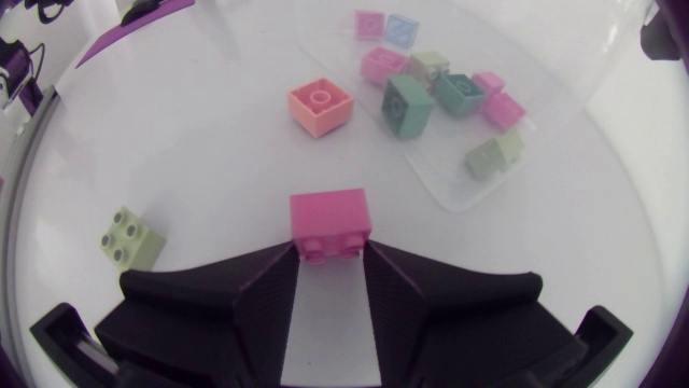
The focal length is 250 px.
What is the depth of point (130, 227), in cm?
9.7
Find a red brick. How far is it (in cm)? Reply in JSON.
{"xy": [321, 113], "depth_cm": 14.2}
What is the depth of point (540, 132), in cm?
19.4
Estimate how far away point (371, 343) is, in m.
0.097
